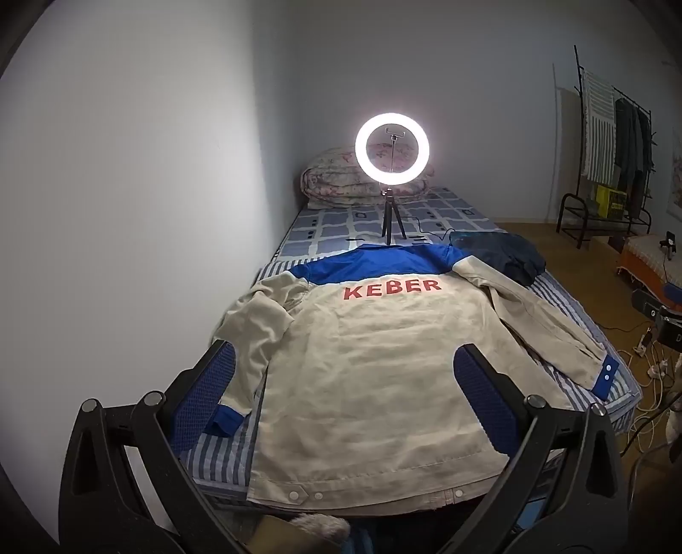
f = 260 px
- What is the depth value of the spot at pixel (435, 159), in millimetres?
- 1730mm or so.
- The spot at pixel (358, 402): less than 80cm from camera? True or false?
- True
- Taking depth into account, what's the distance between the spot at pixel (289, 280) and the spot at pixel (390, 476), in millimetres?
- Best guess: 566mm.
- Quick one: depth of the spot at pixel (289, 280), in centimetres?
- Depth: 73.6cm.
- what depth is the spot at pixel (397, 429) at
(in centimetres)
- I'd estimate 36.9cm.
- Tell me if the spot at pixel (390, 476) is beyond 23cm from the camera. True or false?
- True
